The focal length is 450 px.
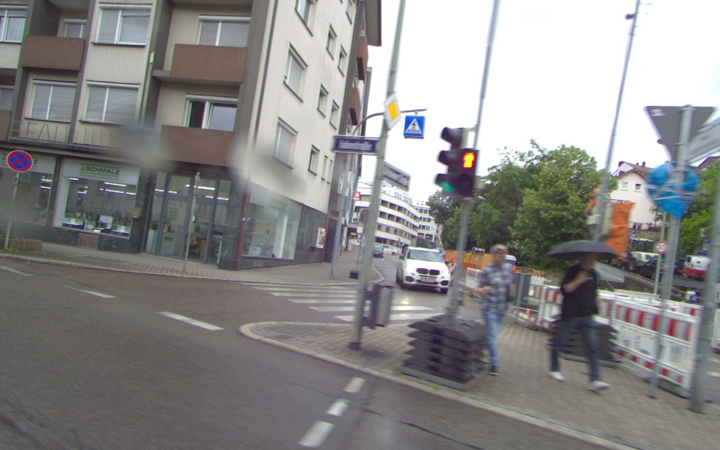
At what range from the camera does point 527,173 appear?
159 feet

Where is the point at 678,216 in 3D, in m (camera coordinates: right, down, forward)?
(4.14, -0.10, 5.76)

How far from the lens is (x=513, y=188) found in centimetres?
4576

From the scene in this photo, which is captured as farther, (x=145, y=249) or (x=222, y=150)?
(x=145, y=249)

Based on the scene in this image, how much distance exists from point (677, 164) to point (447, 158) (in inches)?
123

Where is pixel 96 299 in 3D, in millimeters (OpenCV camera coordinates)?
(-4641, 1276, 7916)

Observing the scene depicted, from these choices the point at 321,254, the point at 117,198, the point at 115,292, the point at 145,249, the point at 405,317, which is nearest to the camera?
the point at 115,292

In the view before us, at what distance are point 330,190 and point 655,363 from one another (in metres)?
21.0

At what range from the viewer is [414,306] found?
40.9 feet

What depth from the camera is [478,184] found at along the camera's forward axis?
566cm

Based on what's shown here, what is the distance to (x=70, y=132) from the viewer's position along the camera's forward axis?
57.4 ft

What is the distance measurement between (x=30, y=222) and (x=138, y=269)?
8.58m

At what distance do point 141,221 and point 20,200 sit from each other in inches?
503

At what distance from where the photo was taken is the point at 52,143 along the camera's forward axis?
57.2 ft

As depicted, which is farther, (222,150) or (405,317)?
(222,150)

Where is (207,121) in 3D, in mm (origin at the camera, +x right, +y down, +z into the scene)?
(-5671, -3688, 16994)

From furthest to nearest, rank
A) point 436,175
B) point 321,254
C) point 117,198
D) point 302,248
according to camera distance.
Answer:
point 117,198
point 321,254
point 302,248
point 436,175

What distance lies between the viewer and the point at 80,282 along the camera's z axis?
389 inches

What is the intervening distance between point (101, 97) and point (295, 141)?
7.56 m

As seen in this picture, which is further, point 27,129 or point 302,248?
point 302,248

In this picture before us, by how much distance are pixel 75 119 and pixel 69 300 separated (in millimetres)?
12487

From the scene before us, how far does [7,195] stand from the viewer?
23.7 metres

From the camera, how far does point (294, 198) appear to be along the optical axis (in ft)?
68.2
